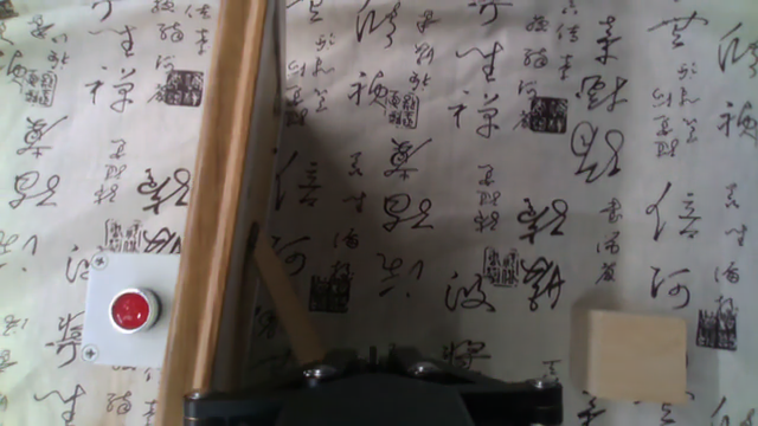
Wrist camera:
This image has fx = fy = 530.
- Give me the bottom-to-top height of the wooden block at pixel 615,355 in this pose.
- Its top is 0.057 meters up.
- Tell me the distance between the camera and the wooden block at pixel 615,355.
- 0.368 meters from the camera.
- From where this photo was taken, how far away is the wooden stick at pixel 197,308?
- Maybe 0.179 meters.
